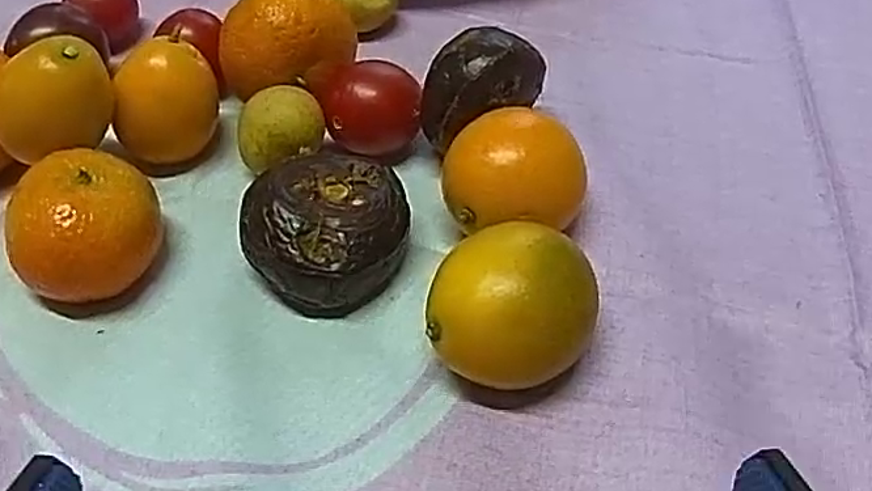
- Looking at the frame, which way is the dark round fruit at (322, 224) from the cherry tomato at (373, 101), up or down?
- down
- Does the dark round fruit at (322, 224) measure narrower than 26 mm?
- no
